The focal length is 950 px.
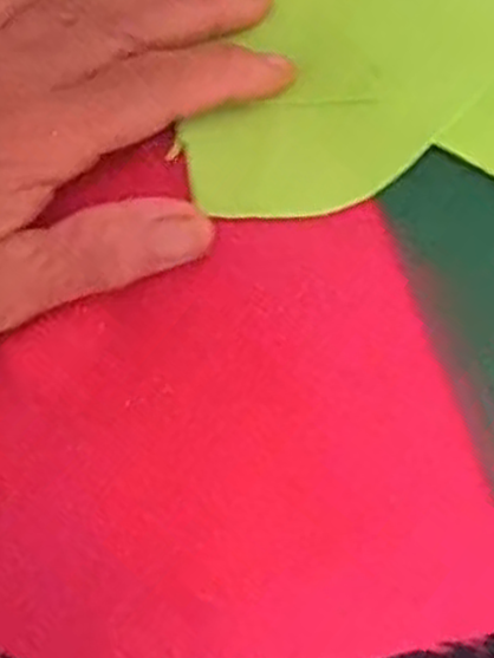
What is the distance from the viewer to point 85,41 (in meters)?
0.265

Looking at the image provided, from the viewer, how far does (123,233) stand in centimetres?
23.9

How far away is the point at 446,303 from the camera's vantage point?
0.791 feet

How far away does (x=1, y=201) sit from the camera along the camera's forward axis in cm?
23.9

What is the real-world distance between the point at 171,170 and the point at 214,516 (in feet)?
0.305

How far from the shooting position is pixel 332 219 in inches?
9.80

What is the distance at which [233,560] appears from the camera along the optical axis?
0.780ft

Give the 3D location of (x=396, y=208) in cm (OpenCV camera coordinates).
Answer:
(4.0, -3.2, 24.8)

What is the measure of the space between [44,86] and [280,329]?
92 mm

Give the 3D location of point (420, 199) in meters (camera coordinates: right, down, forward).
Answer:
(0.046, -0.035, 0.249)

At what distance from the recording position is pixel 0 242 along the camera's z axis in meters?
0.237

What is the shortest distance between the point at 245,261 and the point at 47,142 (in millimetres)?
61

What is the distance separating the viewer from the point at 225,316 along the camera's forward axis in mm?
244

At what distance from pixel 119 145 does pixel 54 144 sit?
0.018 meters

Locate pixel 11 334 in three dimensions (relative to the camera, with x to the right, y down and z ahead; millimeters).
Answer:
(-61, 1, 248)

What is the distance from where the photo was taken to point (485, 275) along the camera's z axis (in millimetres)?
243

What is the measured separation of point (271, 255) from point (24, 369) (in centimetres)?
7.0
